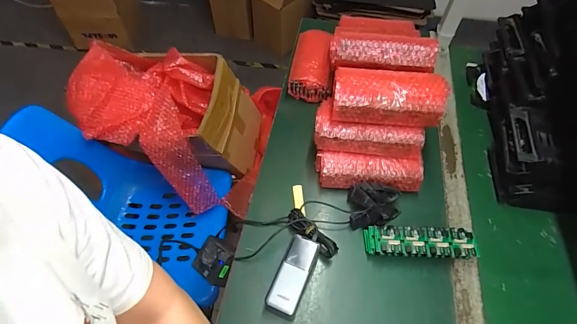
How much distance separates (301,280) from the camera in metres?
0.558

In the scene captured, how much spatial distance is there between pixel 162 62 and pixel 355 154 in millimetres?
628

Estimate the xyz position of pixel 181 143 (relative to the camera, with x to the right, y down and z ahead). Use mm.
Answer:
(-273, -46, 855)

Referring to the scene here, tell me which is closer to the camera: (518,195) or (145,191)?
(518,195)

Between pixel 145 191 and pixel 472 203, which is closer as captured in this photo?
pixel 472 203

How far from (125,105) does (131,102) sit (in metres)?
0.016

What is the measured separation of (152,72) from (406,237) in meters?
0.814

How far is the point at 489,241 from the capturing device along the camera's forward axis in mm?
659

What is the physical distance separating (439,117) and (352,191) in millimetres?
215

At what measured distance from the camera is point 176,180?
91.2cm

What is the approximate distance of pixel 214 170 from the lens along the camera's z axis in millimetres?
1091

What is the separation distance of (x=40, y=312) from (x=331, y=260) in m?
0.492

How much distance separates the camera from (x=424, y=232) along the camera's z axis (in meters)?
0.614

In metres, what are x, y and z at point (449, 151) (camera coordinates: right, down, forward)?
(0.369, -0.024, 0.769)

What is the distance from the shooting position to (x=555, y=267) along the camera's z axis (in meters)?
0.626

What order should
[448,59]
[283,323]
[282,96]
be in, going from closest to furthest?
1. [283,323]
2. [282,96]
3. [448,59]

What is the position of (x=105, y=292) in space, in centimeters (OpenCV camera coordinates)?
(-16.3, 11.7, 29.8)

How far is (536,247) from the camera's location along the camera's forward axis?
2.130 ft

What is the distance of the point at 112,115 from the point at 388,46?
0.724 m

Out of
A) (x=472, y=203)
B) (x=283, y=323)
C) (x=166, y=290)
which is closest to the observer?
(x=166, y=290)

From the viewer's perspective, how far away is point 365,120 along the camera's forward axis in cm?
64.7

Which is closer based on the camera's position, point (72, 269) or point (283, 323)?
point (72, 269)

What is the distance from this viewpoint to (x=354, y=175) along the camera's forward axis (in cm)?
67.3
